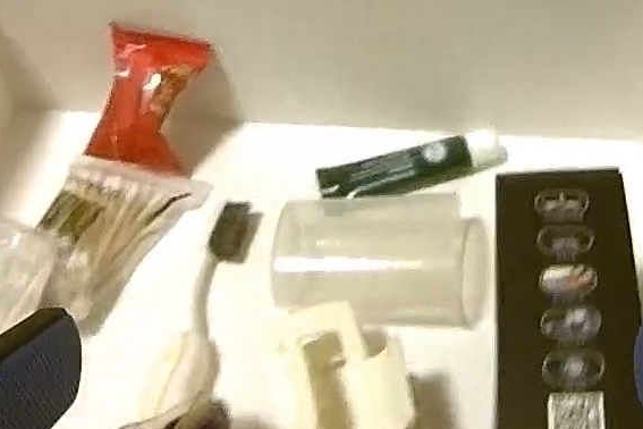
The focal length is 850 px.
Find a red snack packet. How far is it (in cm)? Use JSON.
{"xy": [155, 68], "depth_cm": 38.7}
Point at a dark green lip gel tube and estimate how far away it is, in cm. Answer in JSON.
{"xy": [458, 154], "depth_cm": 38.0}
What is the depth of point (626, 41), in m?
0.346
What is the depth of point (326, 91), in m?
0.402
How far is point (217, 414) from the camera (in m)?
0.273
